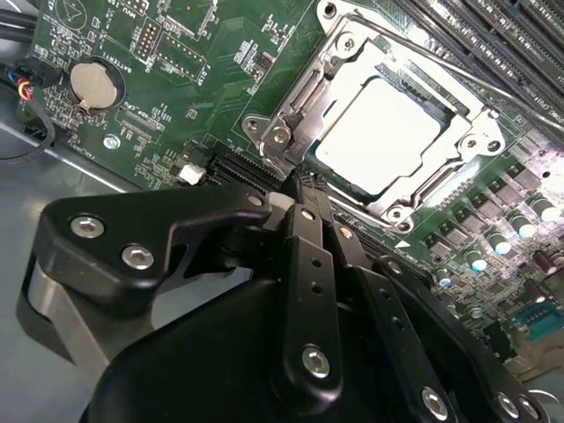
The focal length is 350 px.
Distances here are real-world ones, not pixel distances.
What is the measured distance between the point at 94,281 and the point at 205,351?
0.97 inches

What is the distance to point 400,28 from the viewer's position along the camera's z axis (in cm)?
13.3

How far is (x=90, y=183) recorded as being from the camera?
0.554 ft

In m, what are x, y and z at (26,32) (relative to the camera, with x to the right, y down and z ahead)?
(-0.112, -0.079, 0.153)

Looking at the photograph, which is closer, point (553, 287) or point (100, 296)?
point (100, 296)

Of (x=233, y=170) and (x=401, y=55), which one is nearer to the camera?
(x=401, y=55)

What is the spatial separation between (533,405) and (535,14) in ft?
0.427

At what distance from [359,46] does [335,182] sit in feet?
0.202

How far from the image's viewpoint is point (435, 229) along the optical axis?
0.183 metres

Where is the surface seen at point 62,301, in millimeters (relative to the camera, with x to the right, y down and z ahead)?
(-43, 18, 68)

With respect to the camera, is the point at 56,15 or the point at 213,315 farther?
the point at 56,15

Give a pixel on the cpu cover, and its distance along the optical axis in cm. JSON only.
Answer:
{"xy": [458, 132], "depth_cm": 14.8}

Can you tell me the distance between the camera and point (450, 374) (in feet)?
0.292

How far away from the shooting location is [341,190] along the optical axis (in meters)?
0.170

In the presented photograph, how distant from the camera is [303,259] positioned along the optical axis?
0.298 feet

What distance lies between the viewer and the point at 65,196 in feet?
0.513

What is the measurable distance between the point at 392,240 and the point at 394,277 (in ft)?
0.269

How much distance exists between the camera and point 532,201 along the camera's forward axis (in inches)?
6.70
